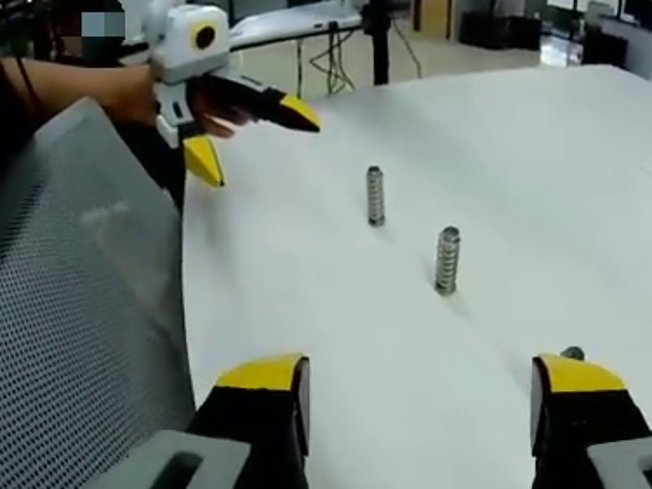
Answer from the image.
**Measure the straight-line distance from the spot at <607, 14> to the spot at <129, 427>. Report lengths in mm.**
Around 5628 mm

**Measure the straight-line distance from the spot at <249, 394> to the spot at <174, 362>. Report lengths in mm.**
Around 262 mm

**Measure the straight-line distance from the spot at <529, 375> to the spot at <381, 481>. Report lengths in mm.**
Around 116 mm

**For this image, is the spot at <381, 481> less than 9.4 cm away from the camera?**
No

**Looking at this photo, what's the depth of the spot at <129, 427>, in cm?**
Around 21.0 cm

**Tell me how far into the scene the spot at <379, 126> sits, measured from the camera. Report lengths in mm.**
Around 533 mm

